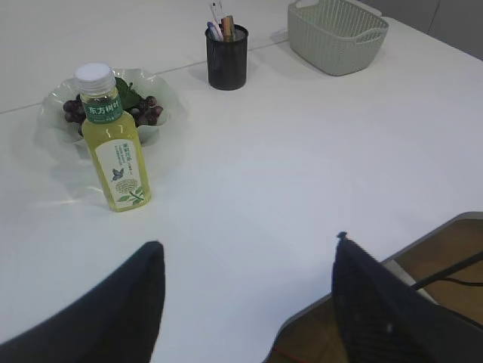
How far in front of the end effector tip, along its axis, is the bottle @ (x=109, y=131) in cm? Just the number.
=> 32.1
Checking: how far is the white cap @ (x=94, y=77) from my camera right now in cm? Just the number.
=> 39.9
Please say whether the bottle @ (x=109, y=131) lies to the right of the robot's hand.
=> No.
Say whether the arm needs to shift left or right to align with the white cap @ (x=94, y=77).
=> left
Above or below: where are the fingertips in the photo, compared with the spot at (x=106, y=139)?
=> Below.
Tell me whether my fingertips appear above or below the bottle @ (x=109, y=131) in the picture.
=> Below.
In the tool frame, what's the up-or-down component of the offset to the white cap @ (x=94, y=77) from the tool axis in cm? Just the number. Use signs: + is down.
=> -2.1
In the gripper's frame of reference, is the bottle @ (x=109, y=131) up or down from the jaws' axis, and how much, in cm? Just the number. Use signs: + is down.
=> 4.3
